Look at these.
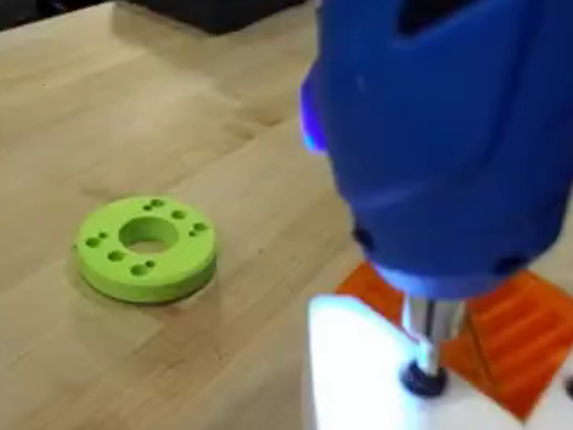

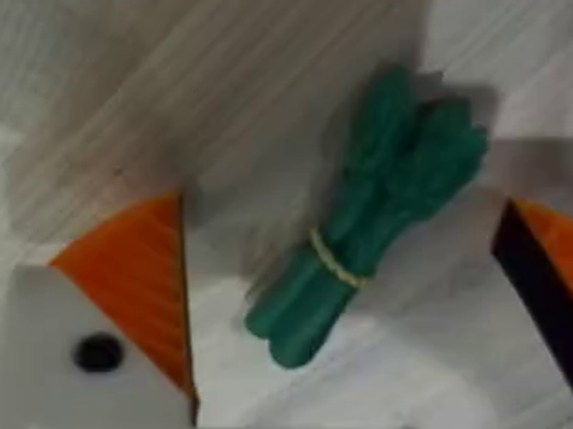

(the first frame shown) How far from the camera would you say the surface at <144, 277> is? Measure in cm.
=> 37 centimeters.
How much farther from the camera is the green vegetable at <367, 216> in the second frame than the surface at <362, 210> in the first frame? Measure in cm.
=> 6 centimeters.
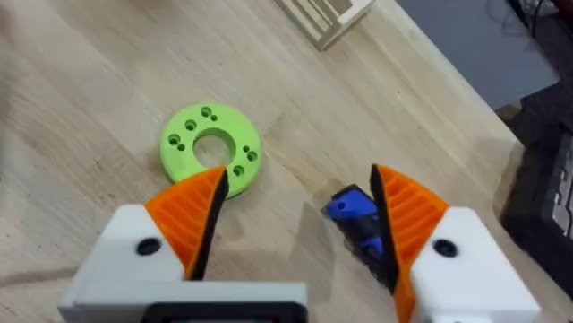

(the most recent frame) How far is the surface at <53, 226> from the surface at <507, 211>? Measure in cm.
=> 51 centimeters.
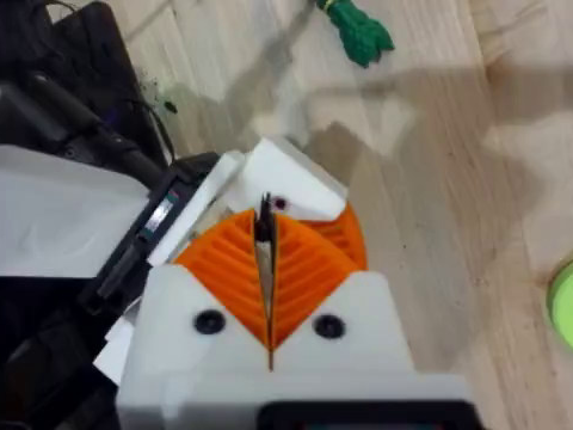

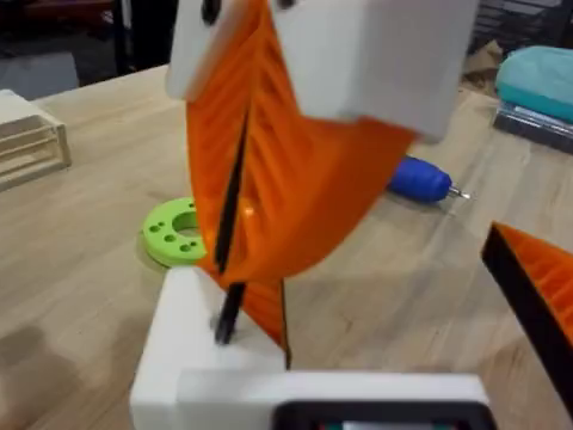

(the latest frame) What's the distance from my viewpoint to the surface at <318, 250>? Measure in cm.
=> 13 centimeters.
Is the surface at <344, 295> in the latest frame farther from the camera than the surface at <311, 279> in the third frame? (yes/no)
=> Yes.
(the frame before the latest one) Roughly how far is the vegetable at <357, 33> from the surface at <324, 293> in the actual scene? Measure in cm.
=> 23 centimeters.
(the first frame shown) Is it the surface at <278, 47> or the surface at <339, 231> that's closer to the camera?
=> The surface at <339, 231>.
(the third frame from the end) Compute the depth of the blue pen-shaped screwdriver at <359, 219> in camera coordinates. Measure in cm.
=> 32 centimeters.
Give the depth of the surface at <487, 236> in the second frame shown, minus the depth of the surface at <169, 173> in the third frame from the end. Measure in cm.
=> -4 centimeters.
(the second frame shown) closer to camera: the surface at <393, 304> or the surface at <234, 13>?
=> The surface at <234, 13>.
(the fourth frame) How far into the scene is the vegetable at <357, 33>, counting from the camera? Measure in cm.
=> 32 centimeters.
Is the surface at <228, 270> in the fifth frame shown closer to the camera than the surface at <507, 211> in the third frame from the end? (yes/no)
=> Yes.
